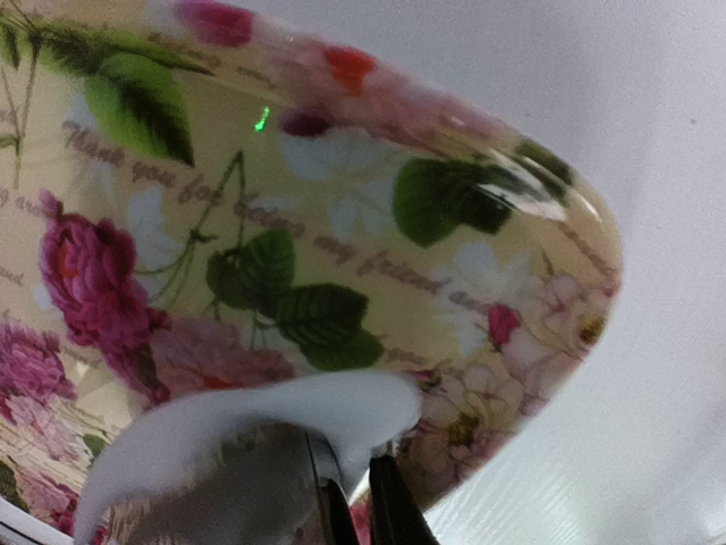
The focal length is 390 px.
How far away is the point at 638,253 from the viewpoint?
0.068 meters

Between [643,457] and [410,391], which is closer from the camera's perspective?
[410,391]

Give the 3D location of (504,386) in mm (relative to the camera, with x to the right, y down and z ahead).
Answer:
(29, 22, 71)

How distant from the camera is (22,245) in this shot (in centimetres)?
6.4

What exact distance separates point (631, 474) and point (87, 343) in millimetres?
183

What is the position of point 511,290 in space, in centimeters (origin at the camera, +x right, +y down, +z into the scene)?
(2.9, 0.3, 7.0)

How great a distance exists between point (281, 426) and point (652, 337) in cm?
9.6

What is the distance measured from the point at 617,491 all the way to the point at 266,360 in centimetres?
14.9

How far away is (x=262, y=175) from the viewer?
2.37 inches

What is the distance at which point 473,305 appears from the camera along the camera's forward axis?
0.072m

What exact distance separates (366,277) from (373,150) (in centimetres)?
2.2

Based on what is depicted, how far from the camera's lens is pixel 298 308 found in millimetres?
72

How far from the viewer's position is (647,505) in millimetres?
130

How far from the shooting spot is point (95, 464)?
103mm

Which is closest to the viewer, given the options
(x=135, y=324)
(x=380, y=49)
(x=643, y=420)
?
(x=380, y=49)

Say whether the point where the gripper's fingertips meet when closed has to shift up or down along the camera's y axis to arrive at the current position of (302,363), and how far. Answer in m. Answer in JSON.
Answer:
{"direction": "up", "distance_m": 0.033}

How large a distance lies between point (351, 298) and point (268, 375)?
0.085 ft

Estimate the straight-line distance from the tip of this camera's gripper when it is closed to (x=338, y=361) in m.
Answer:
0.038

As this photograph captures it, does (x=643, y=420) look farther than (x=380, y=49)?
Yes

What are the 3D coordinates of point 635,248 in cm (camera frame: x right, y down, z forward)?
(5.9, -0.5, 6.7)

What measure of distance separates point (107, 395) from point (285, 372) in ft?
0.168

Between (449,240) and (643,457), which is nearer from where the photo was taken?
(449,240)

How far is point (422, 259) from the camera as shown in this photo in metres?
0.067

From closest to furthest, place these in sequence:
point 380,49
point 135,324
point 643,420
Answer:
point 380,49 < point 135,324 < point 643,420

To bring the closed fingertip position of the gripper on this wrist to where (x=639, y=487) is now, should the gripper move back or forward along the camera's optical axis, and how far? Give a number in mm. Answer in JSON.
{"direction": "forward", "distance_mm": 24}

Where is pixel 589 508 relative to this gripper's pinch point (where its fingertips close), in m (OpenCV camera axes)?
(0.095, 0.046, 0.028)

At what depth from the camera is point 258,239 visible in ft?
0.214
